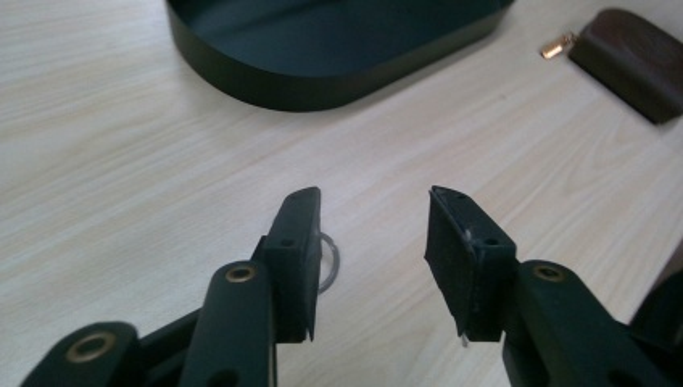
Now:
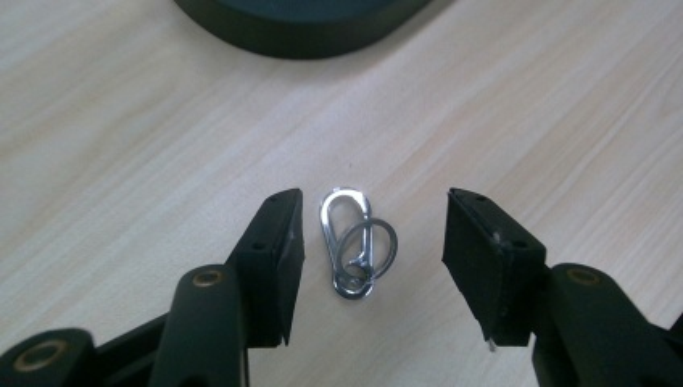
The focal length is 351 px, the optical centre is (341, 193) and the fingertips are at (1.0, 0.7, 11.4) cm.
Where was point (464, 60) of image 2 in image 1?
[409, 130]
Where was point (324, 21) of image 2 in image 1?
[298, 76]
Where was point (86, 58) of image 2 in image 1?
[94, 81]
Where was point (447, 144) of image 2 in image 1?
[391, 188]
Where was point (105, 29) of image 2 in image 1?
[118, 64]
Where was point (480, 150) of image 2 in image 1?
[419, 198]
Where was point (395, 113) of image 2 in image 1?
[349, 159]
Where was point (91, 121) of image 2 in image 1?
[82, 126]
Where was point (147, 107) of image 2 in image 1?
[136, 123]
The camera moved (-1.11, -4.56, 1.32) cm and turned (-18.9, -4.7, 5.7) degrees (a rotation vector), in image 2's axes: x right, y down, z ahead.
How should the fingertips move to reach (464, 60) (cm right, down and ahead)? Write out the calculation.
Same point in image 1: (409, 130)
Lens distortion: small
Corrected for the turn = (409, 130) rotated by (18.9, 4.7, -5.7) degrees = (437, -14)
Disparity in y = -14 - 60 = -74 px
Pixels from centre = -14 - 193 = -207 px
Depth = (focal length * move down - pixels from centre * move ahead) / disparity = (351 * (-4.56) - (-207) * 1.32) / (-74) = (-1600.56 - (-273.24)) / (-74) = -1327.32 / (-74) = 17.9 cm
Right of the camera = (x - centre x) * depth / focal length = (464 - 341) * 17.9 / 351 = 6.3 cm
Down from the camera = (y - centre y) * depth / focal length = (60 - 193) * 17.9 / 351 = -6.8 cm
Offset = (right, down, depth) - fingertips = (6.3, -6.8, 17.9) - (1.0, 0.7, 11.4) = (5.3, -7.5, 6.5) cm
Is that point where the fingertips would close? no
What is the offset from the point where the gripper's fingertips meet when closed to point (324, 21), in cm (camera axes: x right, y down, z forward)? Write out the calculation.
Same point in image 1: (298, 76)
Lens distortion: small
Corrected for the turn = (298, 76) rotated by (18.9, 4.7, -5.7) degrees = (302, -68)
Disparity in y = -68 - 21 = -89 px
Pixels from centre = -68 - 193 = -261 px
Depth = (focal length * move down - pixels from centre * move ahead) / disparity = (351 * (-4.56) - (-261) * 1.32) / (-89) = (-1600.56 - (-344.52)) / (-89) = -1256.04 / (-89) = 14.1 cm
Right of the camera = (x - centre x) * depth / focal length = (324 - 341) * 14.1 / 351 = -0.7 cm
Down from the camera = (y - centre y) * depth / focal length = (21 - 193) * 14.1 / 351 = -6.9 cm
Offset = (right, down, depth) - fingertips = (-0.7, -6.9, 14.1) - (1.0, 0.7, 11.4) = (-1.7, -7.6, 2.7) cm
Is that point where the fingertips would close? no
